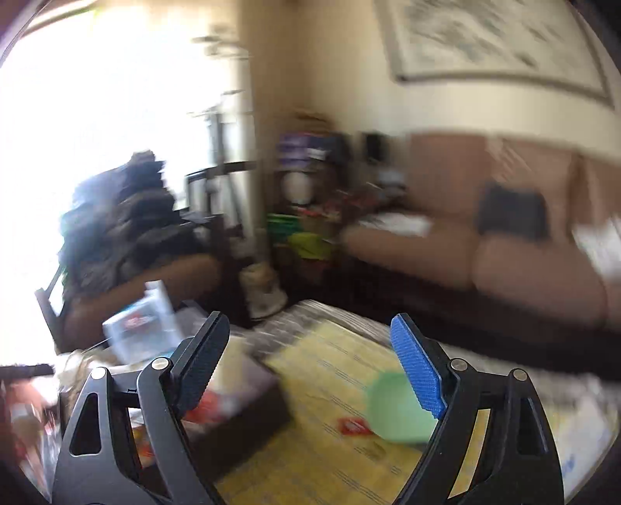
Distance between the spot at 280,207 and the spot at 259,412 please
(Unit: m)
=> 1.771
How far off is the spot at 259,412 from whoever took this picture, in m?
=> 0.223
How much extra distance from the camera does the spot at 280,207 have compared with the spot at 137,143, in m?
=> 0.783
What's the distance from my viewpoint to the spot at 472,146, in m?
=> 1.011
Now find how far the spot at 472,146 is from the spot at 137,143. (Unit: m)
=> 1.999
